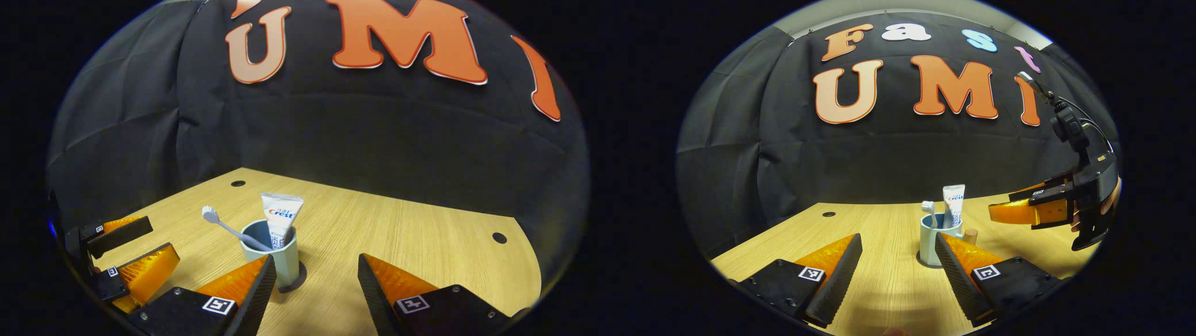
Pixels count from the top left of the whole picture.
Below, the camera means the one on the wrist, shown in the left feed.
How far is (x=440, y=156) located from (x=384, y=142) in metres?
0.138

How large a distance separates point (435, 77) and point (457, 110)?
0.092m

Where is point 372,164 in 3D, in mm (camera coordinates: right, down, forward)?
(181, -13, 427)

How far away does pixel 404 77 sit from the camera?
29.7 cm

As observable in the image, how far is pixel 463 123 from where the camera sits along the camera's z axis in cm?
26.0

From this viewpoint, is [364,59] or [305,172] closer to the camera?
[364,59]

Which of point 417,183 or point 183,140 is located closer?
point 417,183

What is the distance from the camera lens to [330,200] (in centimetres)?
43.6

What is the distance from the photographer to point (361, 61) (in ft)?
1.073

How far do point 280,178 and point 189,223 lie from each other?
32.4 cm

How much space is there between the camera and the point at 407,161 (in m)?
0.373

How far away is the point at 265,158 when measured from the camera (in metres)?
0.610

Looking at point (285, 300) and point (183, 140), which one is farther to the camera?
point (183, 140)

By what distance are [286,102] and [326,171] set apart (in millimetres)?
249

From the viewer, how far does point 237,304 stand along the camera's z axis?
2.65 inches

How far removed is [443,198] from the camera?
345mm

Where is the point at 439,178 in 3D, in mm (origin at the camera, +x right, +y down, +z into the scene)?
(329, 23, 338)

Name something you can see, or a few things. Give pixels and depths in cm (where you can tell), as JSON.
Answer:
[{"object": "pale blue cup", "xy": [283, 259]}, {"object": "dark round coaster", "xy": [302, 274], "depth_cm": 21.5}]
